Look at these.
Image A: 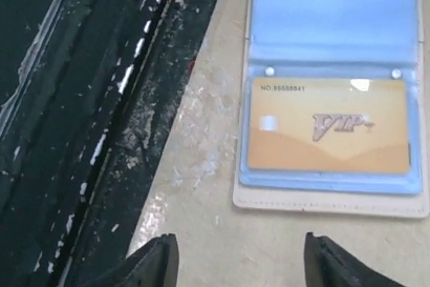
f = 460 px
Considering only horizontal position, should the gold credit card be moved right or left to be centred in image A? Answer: left
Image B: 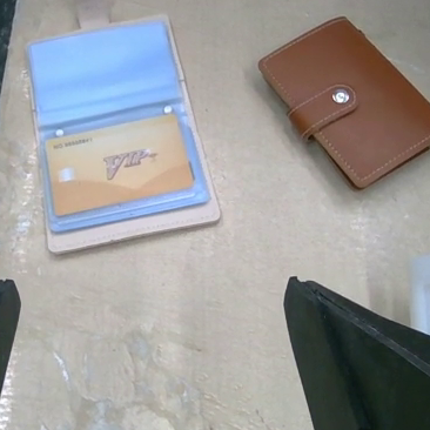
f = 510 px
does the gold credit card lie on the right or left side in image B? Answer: left
